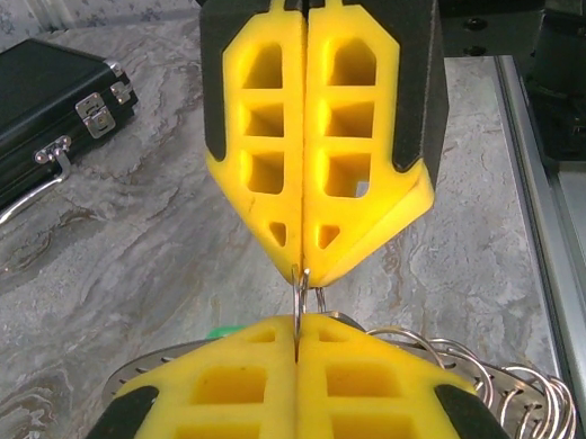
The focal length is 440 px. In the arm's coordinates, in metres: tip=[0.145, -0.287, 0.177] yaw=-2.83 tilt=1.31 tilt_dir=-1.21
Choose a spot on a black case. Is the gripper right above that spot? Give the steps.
Black case: pixel (5, 126)
Going straight down, the gripper lands: below the image
Offset right in the image ~ -0.273 m
Offset up in the image ~ 0.271 m
Image right, in the arm's axes = (cos(yaw), sin(yaw)) = (cos(-2.83), sin(-2.83)) = (-0.952, -0.307)
Image up, in the arm's axes = (-sin(yaw), cos(yaw)) = (0.307, -0.952)
Move = offset right * image right + offset up * image up = -0.273 * (-0.952, -0.307) + 0.271 * (0.307, -0.952) = (0.343, -0.174) m
New position = tip + move = (0.145, -0.287) + (0.343, -0.174) = (0.488, -0.461) m
Length of the move = sqrt(0.343**2 + (-0.174)**2) = 0.385 m
Lined up (within 0.02 m)? 0.385 >= 0.02, so no
